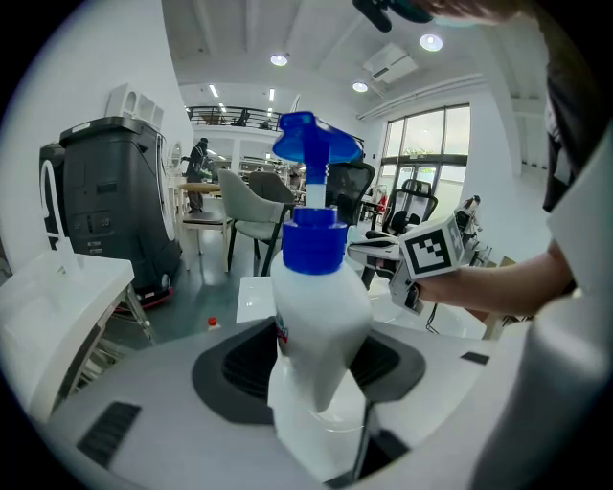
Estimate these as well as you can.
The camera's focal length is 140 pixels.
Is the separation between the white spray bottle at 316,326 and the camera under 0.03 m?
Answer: Nope.
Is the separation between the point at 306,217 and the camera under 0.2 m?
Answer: Yep.
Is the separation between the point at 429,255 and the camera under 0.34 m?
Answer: Yep.
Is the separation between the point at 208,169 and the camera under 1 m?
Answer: Nope.
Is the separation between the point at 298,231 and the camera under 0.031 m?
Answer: Nope.
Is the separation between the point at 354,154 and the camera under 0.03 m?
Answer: Nope.
